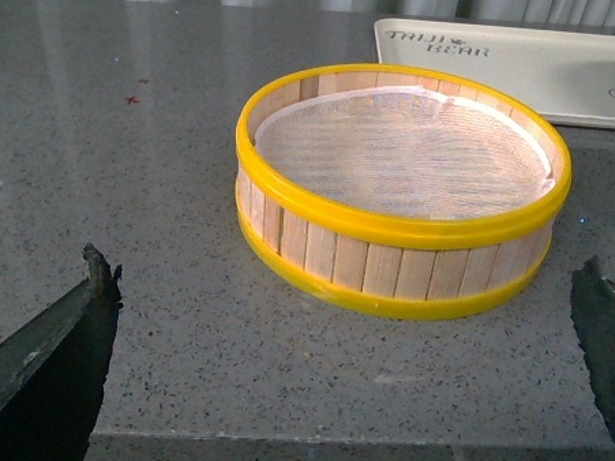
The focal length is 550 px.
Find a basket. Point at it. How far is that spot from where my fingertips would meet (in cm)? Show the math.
Where the fingertips would meet: at (338, 289), depth ≈ 10.2 cm
Basket: at (398, 262), depth ≈ 28.4 cm
Forward = object depth - fingertip depth = 28.4 - 10.2 = 18.2 cm
Right of the fingertips ≈ 4.7 cm
Down from the fingertips ≈ 2.4 cm
Total distance = √(forward² + right² + down²) = √(18.2² + 4.7² + 2.4²) = 18.9 cm
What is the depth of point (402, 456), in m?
0.243
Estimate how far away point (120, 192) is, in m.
0.394
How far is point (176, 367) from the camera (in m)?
0.272
